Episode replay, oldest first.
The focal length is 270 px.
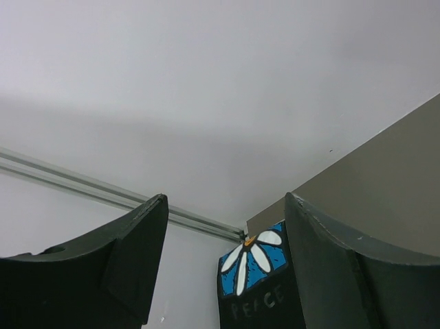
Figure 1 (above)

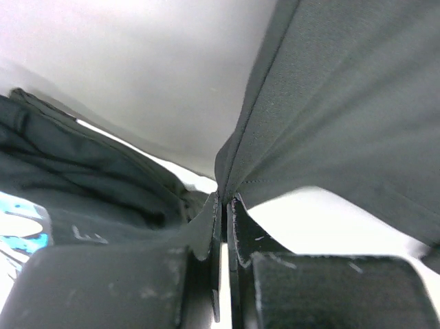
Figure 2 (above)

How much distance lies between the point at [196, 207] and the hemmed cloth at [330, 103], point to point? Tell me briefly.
Close to 12.7 cm.

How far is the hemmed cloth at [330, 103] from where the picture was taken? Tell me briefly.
16.9 cm from the camera.

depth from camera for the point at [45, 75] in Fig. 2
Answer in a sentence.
It's 21.9 cm away.

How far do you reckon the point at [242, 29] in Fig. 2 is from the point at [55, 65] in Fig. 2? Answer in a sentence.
It's about 15.3 cm.

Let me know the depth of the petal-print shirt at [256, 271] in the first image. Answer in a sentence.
It's about 52.1 cm away.

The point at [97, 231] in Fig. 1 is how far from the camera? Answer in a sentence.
It's 9.2 cm away.

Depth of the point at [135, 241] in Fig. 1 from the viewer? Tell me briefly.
Around 9.8 cm.

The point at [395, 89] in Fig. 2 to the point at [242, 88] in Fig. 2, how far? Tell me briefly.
9.3 cm or so.

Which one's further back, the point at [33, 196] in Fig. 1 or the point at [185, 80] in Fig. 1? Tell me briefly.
Looks like the point at [33, 196] in Fig. 1.

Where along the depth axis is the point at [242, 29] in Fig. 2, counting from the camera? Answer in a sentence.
It's 16.2 cm away.

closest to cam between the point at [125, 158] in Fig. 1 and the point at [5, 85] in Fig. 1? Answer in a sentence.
The point at [5, 85] in Fig. 1 is nearer the lens.

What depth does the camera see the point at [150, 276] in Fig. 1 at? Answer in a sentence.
I'd say 11.8 cm.

